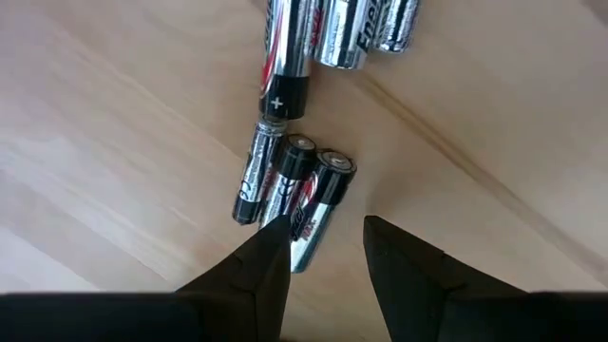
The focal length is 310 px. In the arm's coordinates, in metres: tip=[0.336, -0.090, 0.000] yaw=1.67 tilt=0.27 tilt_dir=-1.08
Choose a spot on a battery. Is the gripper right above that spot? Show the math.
Battery: at (316, 203)
Spot straight below the gripper: (338, 216)
Offset right in the image ≈ -0.006 m
Offset up in the image ≈ 0.013 m
Image right, in the arm's axes = (cos(yaw), sin(yaw)) = (cos(1.67), sin(1.67)) = (-0.099, 0.995)
Image up, in the arm's axes = (-sin(yaw), cos(yaw)) = (-0.995, -0.099)
Move = offset right × image right + offset up × image up = -0.006 × (-0.099, 0.995) + 0.013 × (-0.995, -0.099) = (-0.012, -0.007) m
Target = tip + move = (0.336, -0.090) + (-0.012, -0.007) = (0.324, -0.097) m
Distance to move = √((-0.012)² + (-0.007)²) = 0.014 m
Lined up (within 0.02 m)? 0.014 < 0.02, so yes
